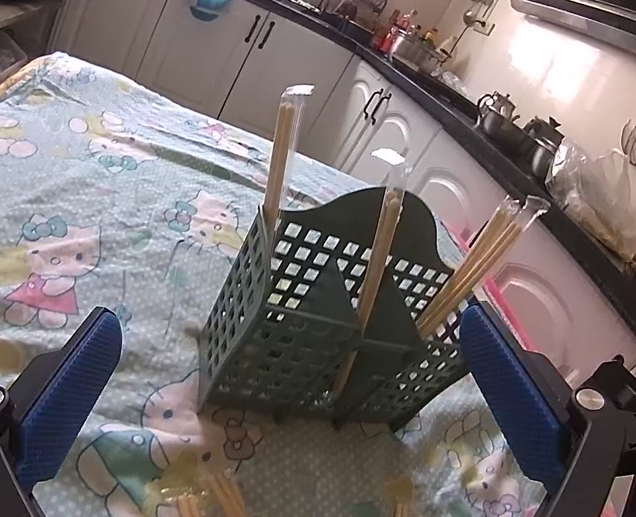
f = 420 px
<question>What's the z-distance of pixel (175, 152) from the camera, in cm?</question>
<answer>From the lens, pixel (175, 152) is about 46.8 cm away.</answer>
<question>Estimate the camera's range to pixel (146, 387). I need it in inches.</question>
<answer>From the lens, pixel (146, 387) is about 9.6 in away.</answer>
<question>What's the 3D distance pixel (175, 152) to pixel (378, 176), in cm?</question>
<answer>The direct distance between pixel (175, 152) and pixel (378, 176) works out to 89.6 cm.</answer>
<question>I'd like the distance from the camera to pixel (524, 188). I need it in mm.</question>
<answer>Measured from the camera, pixel (524, 188) is 737 mm away.</answer>
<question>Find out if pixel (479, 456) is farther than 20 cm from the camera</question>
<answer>Yes</answer>
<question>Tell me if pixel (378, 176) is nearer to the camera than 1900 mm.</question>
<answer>Yes</answer>
